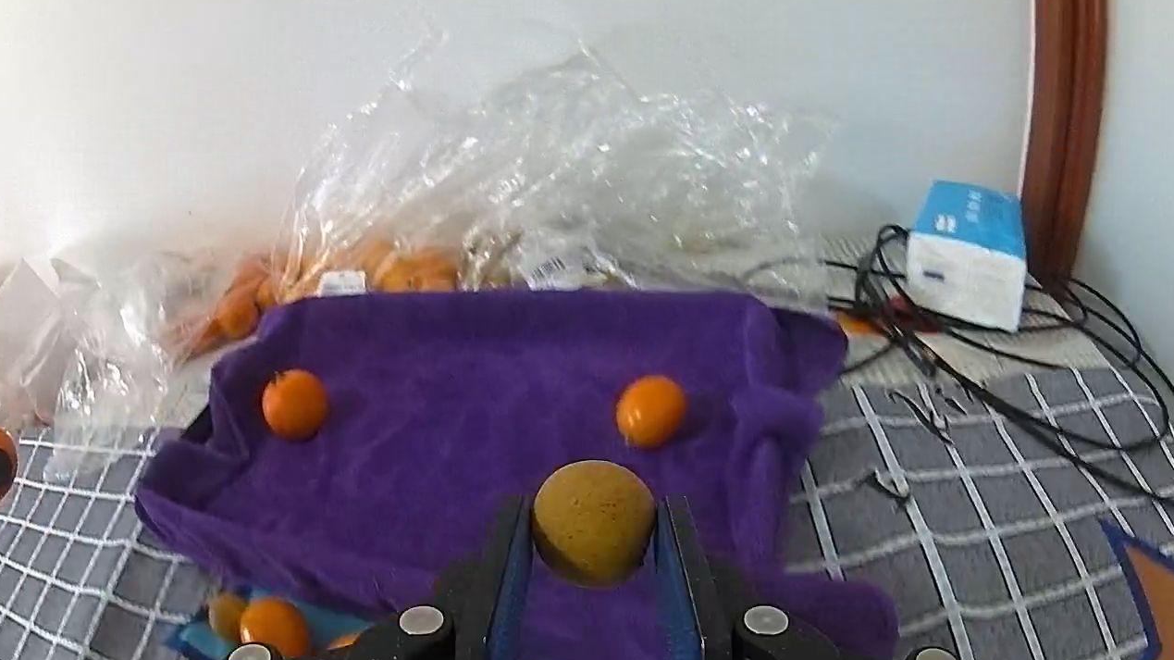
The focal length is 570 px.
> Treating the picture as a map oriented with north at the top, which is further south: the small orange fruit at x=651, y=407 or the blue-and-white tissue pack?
the small orange fruit
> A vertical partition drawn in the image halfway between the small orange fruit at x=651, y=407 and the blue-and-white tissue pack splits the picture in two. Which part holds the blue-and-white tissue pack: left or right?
right
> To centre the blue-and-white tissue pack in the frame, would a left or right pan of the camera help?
right
